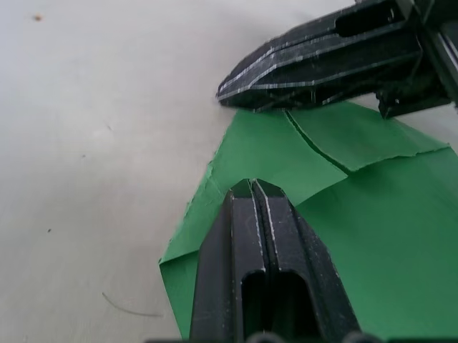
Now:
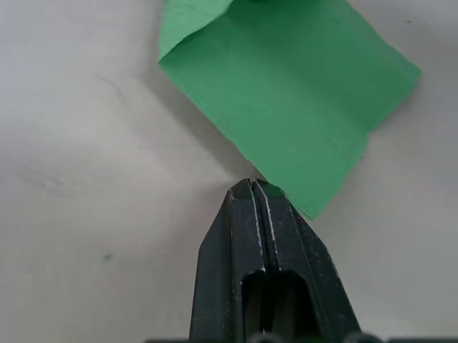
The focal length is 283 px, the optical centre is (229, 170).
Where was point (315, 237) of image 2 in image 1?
on the gripper
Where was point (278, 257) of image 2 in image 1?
on the gripper
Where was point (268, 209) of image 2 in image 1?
on the gripper
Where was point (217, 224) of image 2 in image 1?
on the gripper
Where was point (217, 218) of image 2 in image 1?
on the gripper
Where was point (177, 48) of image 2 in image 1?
hidden
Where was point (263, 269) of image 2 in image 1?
on the gripper
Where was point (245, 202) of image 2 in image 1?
on the gripper
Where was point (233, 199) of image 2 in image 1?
on the gripper
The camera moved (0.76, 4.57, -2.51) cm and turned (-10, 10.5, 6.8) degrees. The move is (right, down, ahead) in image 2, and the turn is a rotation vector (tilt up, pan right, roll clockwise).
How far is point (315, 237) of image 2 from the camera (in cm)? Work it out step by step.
In image 1: it moves with the camera, so can't triangulate
Depth ≈ 6.8 cm
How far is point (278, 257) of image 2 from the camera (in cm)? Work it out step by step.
In image 1: it moves with the camera, so can't triangulate
Depth ≈ 6.1 cm
